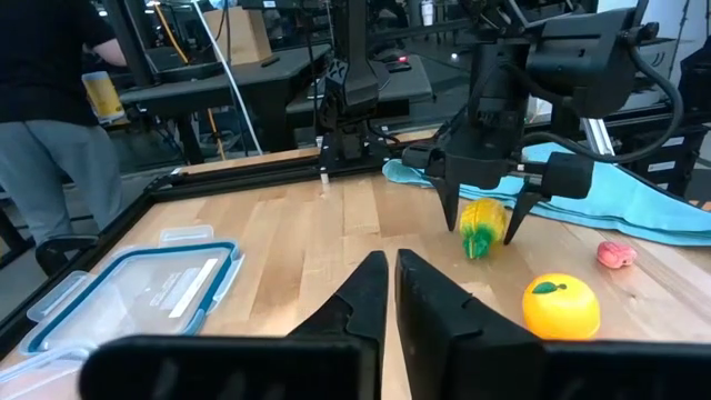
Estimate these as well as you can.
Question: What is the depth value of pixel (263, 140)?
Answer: 92.0 cm

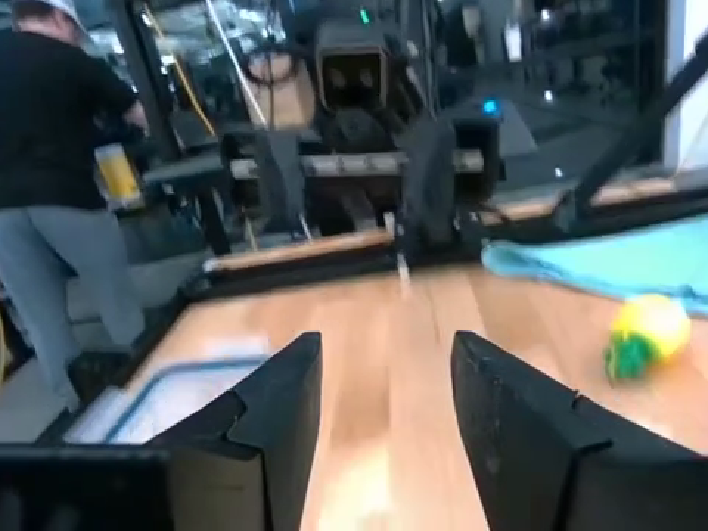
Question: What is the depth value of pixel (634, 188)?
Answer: 67.3 cm

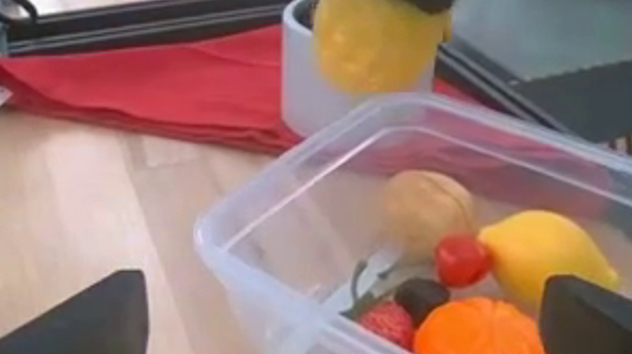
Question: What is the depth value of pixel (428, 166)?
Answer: 39.1 cm

